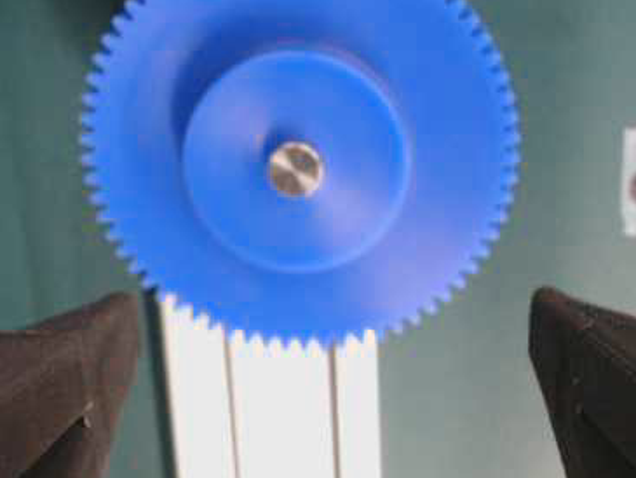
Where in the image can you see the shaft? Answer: (x=295, y=170)
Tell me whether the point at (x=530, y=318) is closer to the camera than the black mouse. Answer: Not visible
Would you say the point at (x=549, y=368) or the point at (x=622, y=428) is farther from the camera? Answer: point at (x=549, y=368)
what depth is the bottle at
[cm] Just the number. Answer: Bottle not visible
